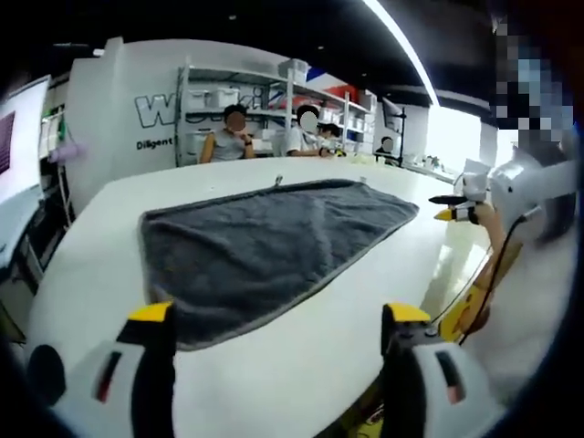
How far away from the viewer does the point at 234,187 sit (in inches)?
23.23

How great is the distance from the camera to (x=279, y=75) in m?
3.074

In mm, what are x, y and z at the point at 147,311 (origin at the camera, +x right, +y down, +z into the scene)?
(-77, 51, 77)

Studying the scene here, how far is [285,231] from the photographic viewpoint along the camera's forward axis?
327mm

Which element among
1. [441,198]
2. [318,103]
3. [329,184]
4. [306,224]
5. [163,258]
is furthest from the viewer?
[318,103]

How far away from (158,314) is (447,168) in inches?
235.37

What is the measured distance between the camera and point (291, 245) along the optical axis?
11.39 inches

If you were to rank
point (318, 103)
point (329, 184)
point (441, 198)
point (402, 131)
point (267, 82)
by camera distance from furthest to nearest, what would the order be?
point (318, 103), point (267, 82), point (402, 131), point (329, 184), point (441, 198)

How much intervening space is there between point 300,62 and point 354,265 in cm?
399.1

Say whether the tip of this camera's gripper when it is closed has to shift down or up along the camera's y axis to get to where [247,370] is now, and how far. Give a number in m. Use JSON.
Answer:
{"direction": "down", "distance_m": 0.073}

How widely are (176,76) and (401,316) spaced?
3.539m

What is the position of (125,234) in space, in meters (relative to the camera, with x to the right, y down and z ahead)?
(-0.319, 0.029, 0.281)

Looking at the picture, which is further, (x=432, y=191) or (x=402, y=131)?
(x=402, y=131)

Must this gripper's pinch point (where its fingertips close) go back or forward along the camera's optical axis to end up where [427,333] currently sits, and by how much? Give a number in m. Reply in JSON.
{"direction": "back", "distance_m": 0.066}

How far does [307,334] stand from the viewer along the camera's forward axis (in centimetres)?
15.8

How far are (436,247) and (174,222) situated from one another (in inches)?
20.82

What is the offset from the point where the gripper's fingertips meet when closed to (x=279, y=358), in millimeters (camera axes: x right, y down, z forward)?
(-3, 68, 9)

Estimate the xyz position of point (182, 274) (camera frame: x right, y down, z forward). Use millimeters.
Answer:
(-131, 69, 209)

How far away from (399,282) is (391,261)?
5.1 cm

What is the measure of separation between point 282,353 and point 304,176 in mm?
725

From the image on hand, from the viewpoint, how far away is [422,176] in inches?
54.14

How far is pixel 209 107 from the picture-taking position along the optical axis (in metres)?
2.140

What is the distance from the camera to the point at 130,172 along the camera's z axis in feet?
7.085

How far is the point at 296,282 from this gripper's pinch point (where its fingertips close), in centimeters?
9.7

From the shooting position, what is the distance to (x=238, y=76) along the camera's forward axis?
91.14 inches

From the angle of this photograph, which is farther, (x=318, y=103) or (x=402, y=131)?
(x=318, y=103)

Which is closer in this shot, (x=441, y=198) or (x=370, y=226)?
(x=370, y=226)
